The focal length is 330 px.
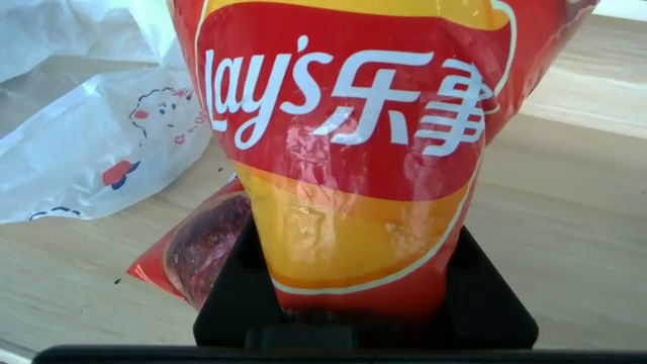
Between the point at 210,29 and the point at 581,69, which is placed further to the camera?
the point at 581,69

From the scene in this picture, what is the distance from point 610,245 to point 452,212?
0.34 metres

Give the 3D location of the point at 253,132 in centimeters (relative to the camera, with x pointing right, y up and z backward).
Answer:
(-1.4, 1.0, -6.7)

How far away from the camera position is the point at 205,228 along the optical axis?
0.12m

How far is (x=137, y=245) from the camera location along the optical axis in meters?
0.25

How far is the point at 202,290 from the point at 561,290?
0.903ft

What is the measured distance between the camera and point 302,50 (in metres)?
0.06

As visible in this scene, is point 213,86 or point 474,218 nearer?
point 213,86

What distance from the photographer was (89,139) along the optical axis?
0.780 ft

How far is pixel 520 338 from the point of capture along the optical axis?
6.5 centimetres

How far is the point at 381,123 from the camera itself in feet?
0.20

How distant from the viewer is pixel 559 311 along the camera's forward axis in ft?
0.80

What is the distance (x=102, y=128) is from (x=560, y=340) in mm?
353

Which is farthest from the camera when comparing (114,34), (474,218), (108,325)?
(114,34)

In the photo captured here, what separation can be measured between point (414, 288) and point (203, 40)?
6.9cm

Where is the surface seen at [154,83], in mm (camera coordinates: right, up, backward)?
(-142, 82, -278)

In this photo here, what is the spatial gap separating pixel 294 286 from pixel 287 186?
0.02m

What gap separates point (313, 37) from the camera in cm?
6.1

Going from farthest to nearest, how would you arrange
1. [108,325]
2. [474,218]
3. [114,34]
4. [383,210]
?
1. [114,34]
2. [474,218]
3. [108,325]
4. [383,210]

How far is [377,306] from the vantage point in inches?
2.66

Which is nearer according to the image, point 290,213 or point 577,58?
point 290,213

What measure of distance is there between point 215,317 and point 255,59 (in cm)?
5.3

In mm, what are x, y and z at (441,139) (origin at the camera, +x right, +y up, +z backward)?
(22, 8, -62)
